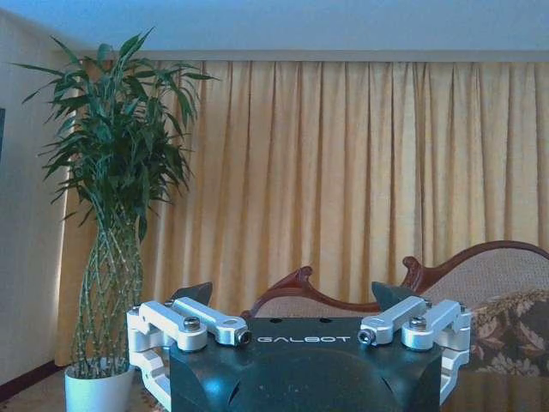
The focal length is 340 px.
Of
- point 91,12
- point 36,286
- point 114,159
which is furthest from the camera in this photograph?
point 36,286

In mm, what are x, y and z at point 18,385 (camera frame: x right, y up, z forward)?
(-1622, -1108, 2109)

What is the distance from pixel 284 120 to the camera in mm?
2456

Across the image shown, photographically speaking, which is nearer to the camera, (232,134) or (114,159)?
(114,159)

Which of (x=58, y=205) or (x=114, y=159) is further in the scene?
(x=58, y=205)

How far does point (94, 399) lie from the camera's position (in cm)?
159.5

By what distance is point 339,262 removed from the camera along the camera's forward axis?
233.3cm

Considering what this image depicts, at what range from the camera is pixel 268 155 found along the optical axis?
2.44m

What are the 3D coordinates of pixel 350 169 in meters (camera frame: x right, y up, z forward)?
(0.526, 0.286, 2.387)

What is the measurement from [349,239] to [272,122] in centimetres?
101.1

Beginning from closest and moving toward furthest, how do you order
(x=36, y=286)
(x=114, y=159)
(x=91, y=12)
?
(x=114, y=159), (x=91, y=12), (x=36, y=286)

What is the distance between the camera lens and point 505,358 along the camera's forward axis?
4.603 ft

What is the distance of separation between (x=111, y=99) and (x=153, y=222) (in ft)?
3.13

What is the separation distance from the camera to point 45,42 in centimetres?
224.0

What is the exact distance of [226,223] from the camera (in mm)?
2432

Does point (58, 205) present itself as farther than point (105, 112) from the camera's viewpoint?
Yes

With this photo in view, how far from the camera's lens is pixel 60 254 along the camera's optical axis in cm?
245.9

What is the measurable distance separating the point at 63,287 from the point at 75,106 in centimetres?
135.7

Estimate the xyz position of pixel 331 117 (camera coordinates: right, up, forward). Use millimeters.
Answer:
(400, 669, 2430)

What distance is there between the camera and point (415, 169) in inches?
91.30

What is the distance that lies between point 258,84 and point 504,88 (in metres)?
1.76

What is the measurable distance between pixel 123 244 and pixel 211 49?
4.724 ft

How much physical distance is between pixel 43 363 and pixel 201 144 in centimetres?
188.3
